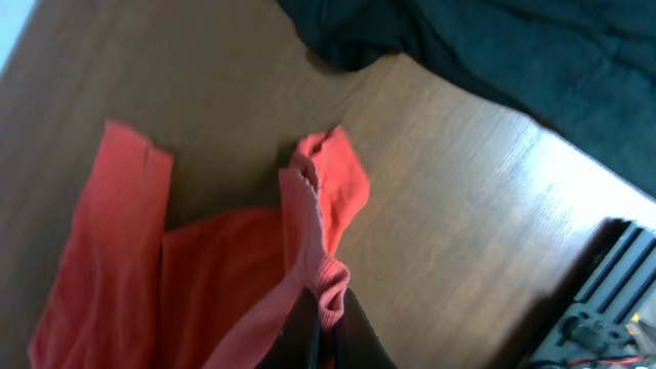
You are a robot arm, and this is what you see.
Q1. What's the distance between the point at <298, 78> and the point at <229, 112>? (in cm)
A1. 10 cm

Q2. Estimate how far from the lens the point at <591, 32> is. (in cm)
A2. 35 cm

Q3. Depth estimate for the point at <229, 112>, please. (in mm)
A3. 409 mm

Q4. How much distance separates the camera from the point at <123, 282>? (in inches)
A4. 16 in

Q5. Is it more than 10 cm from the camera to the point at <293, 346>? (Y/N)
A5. N

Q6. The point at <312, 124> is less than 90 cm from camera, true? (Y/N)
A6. Y

